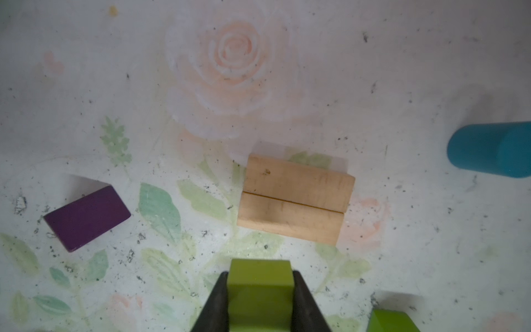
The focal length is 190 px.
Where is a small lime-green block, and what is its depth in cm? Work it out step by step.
Position in the image: (260, 285)
Edges: (228, 295), (293, 295)
Size in pixels = 293 - 228 = 65 px
True size: about 2.8 cm
Depth = focal length * true size / size in pixels = 190 * 2.8 / 65 = 8.2 cm
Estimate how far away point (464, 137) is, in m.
0.124
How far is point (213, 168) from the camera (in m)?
0.145
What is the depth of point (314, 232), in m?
0.135
